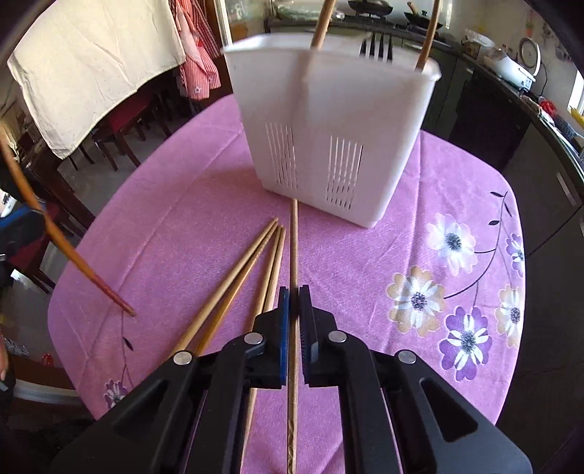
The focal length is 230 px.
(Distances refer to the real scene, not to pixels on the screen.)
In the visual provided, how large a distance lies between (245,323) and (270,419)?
0.277ft

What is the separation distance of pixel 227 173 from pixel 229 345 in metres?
0.233

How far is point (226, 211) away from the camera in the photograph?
0.234 m

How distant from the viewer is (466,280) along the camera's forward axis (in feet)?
0.568

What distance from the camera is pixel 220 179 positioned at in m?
0.261

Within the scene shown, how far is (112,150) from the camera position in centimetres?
167.0

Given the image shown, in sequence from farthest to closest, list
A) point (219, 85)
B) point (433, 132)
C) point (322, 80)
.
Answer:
point (433, 132)
point (219, 85)
point (322, 80)

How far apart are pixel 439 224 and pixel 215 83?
3.835 ft

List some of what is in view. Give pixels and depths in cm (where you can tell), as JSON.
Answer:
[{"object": "light chopstick", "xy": [292, 248]}, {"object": "white bin", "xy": [328, 120], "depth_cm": 12.8}]

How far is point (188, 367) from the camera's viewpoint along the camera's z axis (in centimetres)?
6.1

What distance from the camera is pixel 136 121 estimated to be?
3.901ft

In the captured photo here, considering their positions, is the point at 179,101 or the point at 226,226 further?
the point at 179,101

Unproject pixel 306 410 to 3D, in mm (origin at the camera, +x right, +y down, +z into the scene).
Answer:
(13, 130, 137)

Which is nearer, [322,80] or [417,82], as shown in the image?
[417,82]

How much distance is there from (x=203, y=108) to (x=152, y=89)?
0.688 meters

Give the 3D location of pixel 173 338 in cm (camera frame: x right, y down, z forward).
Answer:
(-10.6, 8.9, 17.0)

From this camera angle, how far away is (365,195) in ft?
0.564

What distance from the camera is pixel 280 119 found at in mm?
146
